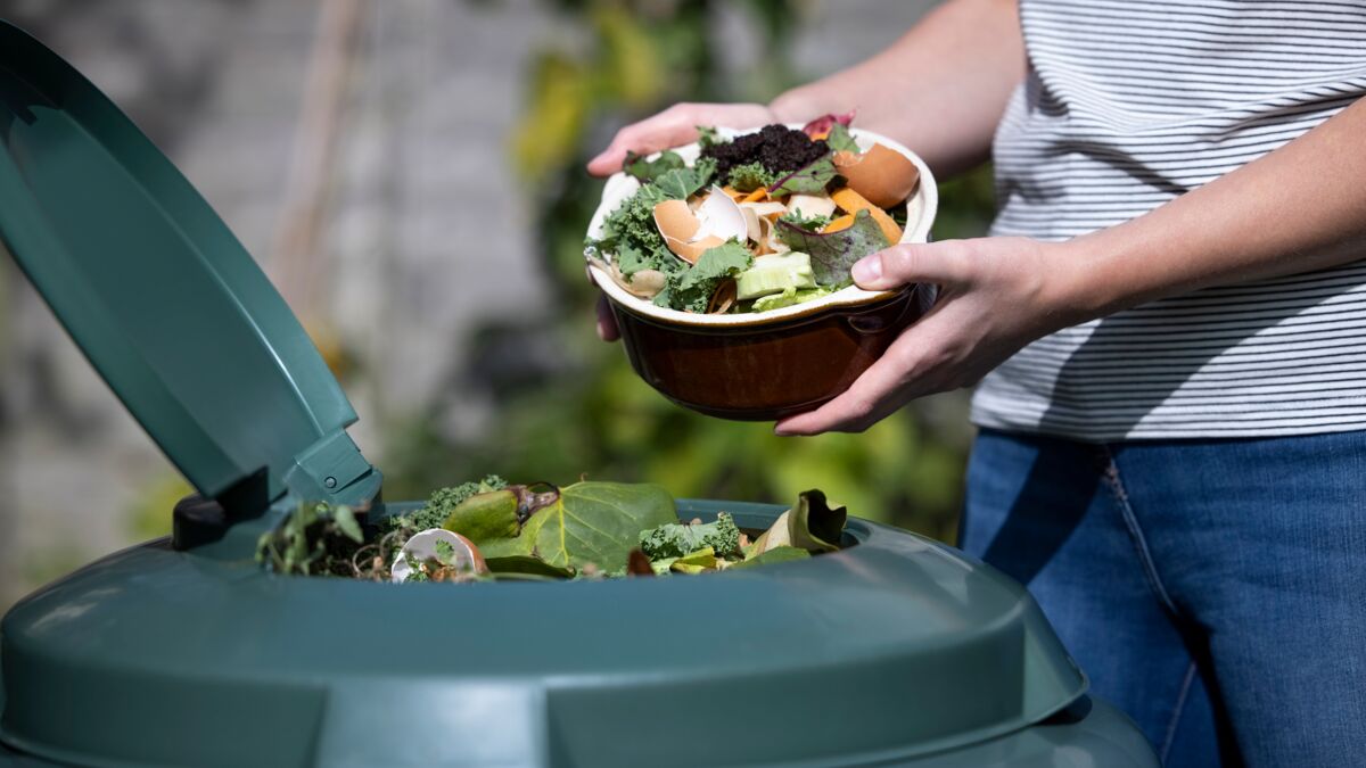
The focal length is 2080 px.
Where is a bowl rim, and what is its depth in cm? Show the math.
Pixel: (781, 314)
Edge pixels: (587, 273), (935, 216)
Span in pixels = √((935 − 587)² + (273 − 216)²) = 353 px
Physical span ≈ 20.1 cm
Depth = focal length × physical span / span in pixels = 2080 × 20.1 / 353 = 118.4 cm
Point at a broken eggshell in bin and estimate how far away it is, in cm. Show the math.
Pixel: (428, 552)
Edge pixels: (394, 558), (478, 551)
Span in pixels = √((478 − 394)² + (558 − 551)²) = 84 px
Physical span ≈ 4.4 cm
Depth = focal length × physical span / span in pixels = 2080 × 4.4 / 84 = 109.0 cm
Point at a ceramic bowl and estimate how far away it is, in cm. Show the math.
Pixel: (766, 339)
Edge pixels: (627, 355), (930, 292)
Span in pixels = √((930 − 627)² + (355 − 292)²) = 309 px
Physical span ≈ 17.2 cm
Depth = focal length × physical span / span in pixels = 2080 × 17.2 / 309 = 115.8 cm
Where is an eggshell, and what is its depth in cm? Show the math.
Pixel: (879, 175)
Edge pixels: (834, 160), (914, 186)
Span in pixels = √((914 − 834)² + (186 − 160)²) = 84 px
Physical span ≈ 4.8 cm
Depth = focal length × physical span / span in pixels = 2080 × 4.8 / 84 = 118.9 cm
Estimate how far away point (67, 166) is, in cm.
107.0
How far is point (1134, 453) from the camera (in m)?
1.270
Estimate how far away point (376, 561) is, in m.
1.082
